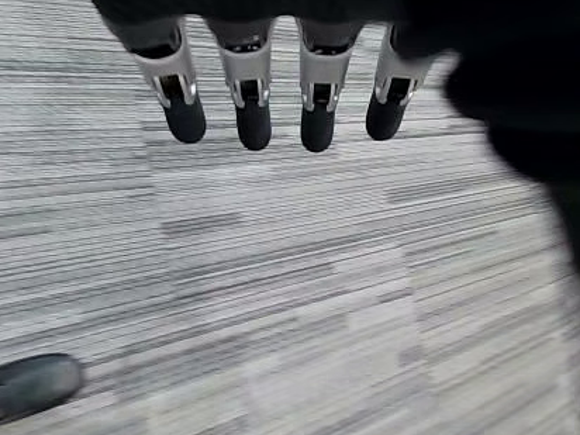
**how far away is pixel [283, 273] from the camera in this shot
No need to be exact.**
roughly 0.74 m

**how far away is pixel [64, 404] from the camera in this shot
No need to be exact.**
roughly 0.57 m

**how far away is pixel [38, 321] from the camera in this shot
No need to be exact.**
roughly 0.58 m

